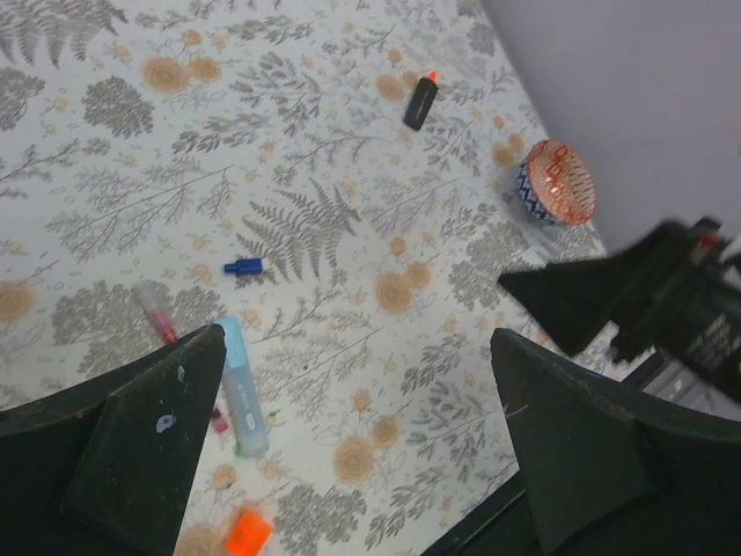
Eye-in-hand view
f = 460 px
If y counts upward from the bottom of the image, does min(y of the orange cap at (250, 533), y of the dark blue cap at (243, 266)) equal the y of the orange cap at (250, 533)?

yes

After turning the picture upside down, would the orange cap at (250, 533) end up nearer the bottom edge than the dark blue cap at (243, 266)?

no

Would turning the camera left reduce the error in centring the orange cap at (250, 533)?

yes

